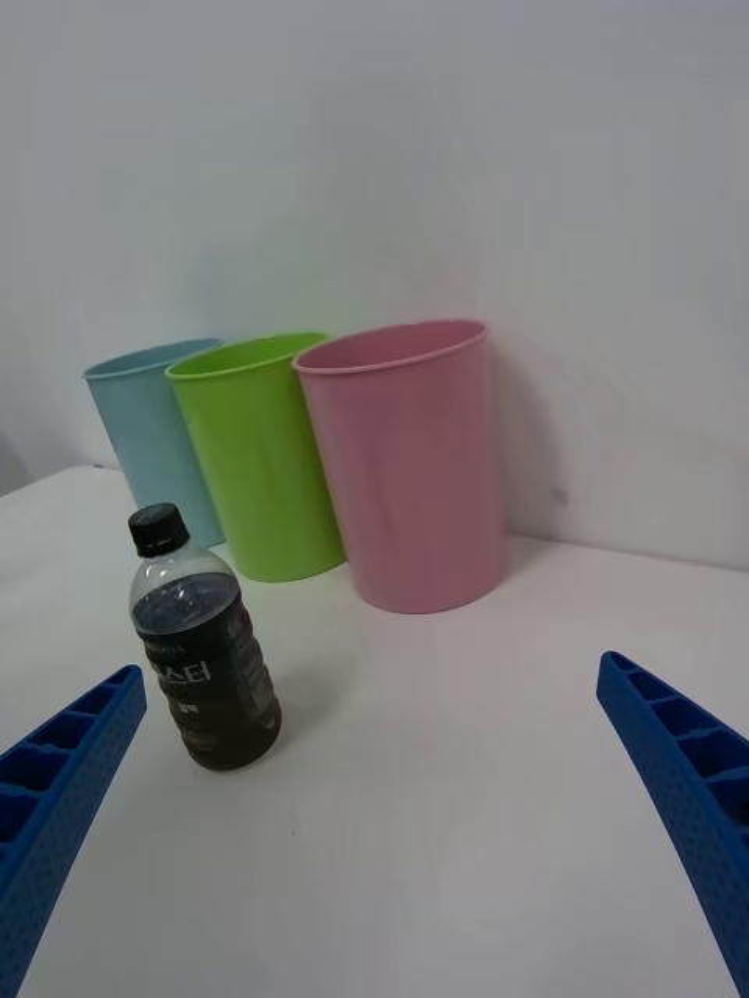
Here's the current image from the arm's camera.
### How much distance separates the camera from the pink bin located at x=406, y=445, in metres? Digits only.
0.469

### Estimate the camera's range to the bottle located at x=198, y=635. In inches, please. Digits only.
14.5

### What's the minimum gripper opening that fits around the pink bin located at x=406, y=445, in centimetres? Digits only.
14.4

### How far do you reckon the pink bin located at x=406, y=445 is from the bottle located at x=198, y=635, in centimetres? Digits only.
20.6

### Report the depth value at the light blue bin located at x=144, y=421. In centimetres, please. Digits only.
66.3

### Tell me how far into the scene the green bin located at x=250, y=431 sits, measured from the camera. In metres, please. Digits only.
0.560

